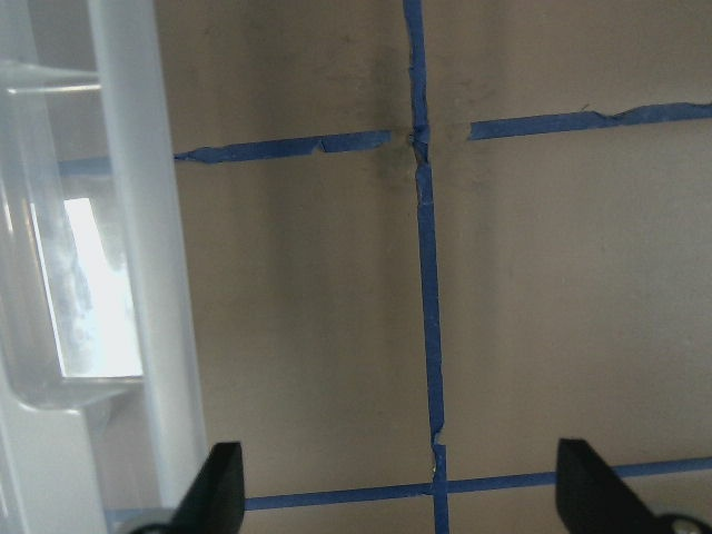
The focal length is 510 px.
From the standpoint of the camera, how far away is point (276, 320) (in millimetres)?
330

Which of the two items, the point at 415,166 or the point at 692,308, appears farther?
the point at 692,308

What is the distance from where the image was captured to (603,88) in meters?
0.297

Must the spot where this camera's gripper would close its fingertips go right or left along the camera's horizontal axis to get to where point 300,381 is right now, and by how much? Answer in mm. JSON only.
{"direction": "left", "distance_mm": 52}

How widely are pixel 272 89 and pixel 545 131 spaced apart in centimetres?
16.1

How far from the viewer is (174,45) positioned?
288 mm

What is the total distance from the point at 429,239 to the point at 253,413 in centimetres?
16.6

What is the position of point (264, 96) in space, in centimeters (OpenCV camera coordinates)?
(-5.7, -9.6, 29.5)

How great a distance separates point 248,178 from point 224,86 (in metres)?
0.053

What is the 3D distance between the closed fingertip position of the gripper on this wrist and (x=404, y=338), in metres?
0.175

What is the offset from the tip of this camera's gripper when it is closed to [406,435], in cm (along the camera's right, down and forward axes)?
(1.9, 5.8, 19.2)

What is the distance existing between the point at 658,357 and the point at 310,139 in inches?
10.47

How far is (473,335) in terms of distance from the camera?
1.095ft

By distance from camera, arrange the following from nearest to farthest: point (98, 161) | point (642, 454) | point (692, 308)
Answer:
point (98, 161) < point (692, 308) < point (642, 454)

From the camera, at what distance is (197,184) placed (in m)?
0.308

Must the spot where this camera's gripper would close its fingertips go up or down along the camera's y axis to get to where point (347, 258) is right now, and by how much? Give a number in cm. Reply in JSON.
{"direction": "up", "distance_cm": 6.3}

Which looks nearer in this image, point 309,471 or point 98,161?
point 98,161

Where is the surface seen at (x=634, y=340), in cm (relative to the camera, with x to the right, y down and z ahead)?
(17.8, 5.1, 33.6)

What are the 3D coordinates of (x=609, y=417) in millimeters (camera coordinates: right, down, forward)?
(168, 105, 350)

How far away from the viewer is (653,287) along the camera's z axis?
0.327 meters

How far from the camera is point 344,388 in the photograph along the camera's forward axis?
34.2 cm

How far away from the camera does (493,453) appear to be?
0.356 m

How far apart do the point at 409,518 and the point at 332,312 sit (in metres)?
0.166

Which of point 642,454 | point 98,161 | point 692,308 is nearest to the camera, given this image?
point 98,161

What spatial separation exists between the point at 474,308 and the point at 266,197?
14.8 centimetres

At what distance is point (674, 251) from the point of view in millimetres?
322

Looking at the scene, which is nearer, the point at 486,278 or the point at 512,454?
the point at 486,278
